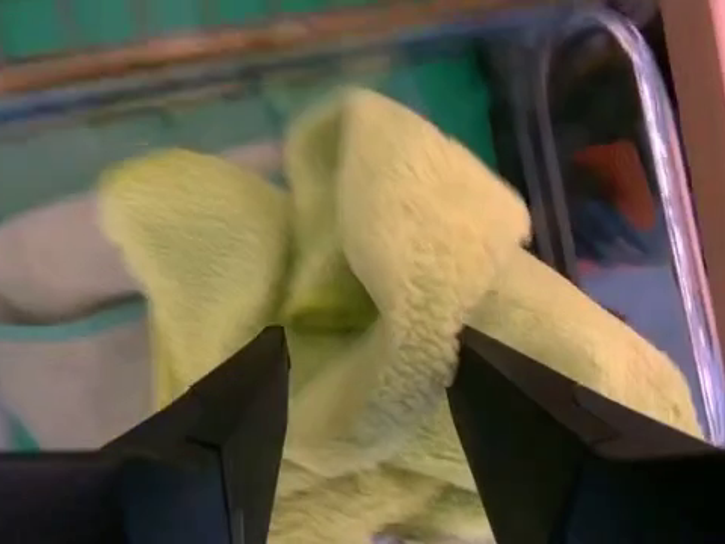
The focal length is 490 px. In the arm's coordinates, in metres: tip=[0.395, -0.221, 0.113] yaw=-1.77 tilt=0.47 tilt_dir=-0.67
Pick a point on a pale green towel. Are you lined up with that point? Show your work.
Pale green towel: pixel (393, 302)
Where the gripper would land: (364, 355)
Offset right in the image: about 0.001 m
Offset up in the image: about 0.012 m
Image right, in the arm's axes = (cos(yaw), sin(yaw)) = (cos(-1.77), sin(-1.77)) = (-0.198, -0.980)
Image up, in the arm's axes = (-sin(yaw), cos(yaw)) = (0.980, -0.198)
Move = offset right * image right + offset up * image up = 0.001 * (-0.198, -0.980) + 0.012 * (0.980, -0.198) = (0.012, -0.003) m
New position = tip + move = (0.395, -0.221) + (0.012, -0.003) = (0.407, -0.224) m
Length of the move = sqrt(0.012^2 + (-0.003)^2) = 0.012 m
Lined up (within 0.02 m)? 0.012 < 0.02, so yes
